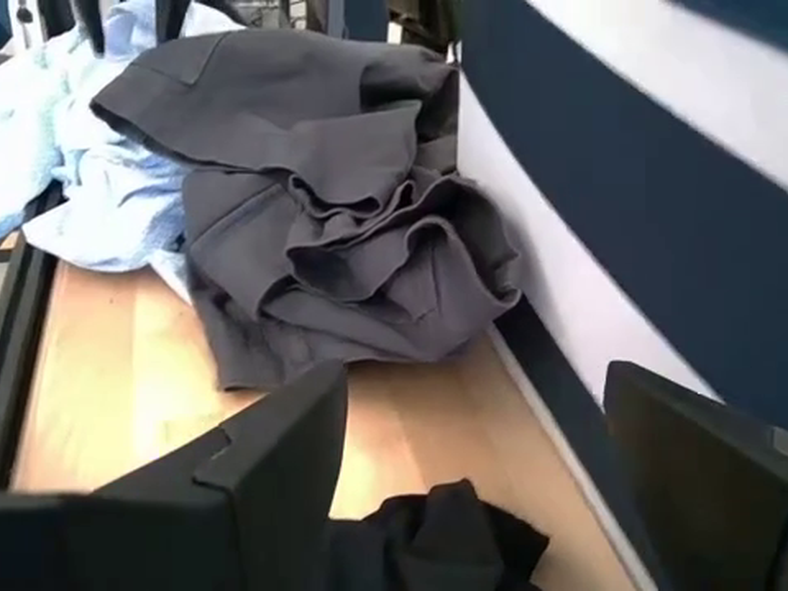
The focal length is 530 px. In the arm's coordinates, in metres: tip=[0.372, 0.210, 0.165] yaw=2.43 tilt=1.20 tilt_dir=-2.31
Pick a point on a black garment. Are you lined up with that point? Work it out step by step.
Black garment: pixel (435, 539)
Spot straight below the gripper: below the picture
Error right in the picture ≈ 0.000 m
Error up in the picture ≈ 0.032 m
Picture right, in the arm's axes = (cos(yaw), sin(yaw)) = (cos(2.43), sin(2.43)) = (-0.757, 0.653)
Picture up, in the arm's axes = (-sin(yaw), cos(yaw)) = (-0.653, -0.757)
Move = error right × picture right + error up × picture up = 0.000 × (-0.757, 0.653) + 0.032 × (-0.653, -0.757) = (-0.021, -0.024) m
New position = tip + move = (0.372, 0.210) + (-0.021, -0.024) = (0.351, 0.186) m
Distance to move = √((-0.021)² + (-0.024)²) = 0.032 m
Lined up (within 0.02 m)? 0.032 ≥ 0.02, so no
